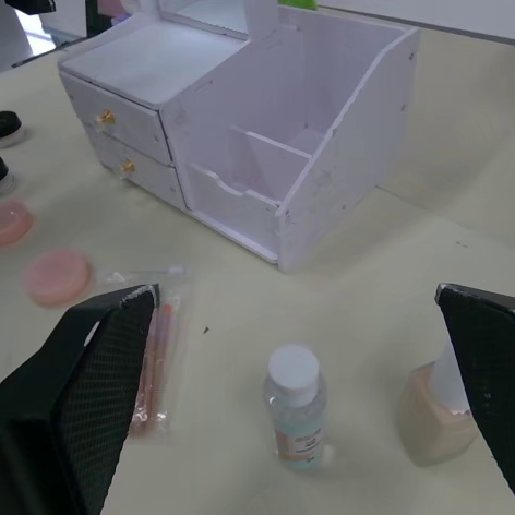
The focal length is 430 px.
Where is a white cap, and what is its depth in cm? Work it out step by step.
Position in the image: (295, 370)
Edge pixels: (294, 345), (294, 406)
Apparent size = 406 − 345 = 61 px
Actual size ≈ 2.6 cm
Depth = focal length × actual size / apparent size = 430 × 2.6 / 61 = 18.3 cm
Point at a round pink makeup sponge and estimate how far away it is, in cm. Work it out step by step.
Position in the image: (57, 277)
Edge pixels: (25, 288), (89, 266)
Apparent size = √((89 − 25)² + (288 − 266)²) = 68 px
Actual size ≈ 5.4 cm
Depth = focal length × actual size / apparent size = 430 × 5.4 / 68 = 34.1 cm
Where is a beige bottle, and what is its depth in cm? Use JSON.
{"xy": [438, 428], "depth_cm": 20.8}
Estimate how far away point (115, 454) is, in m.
0.075
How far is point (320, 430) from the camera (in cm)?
21.1
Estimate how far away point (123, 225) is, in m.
0.416
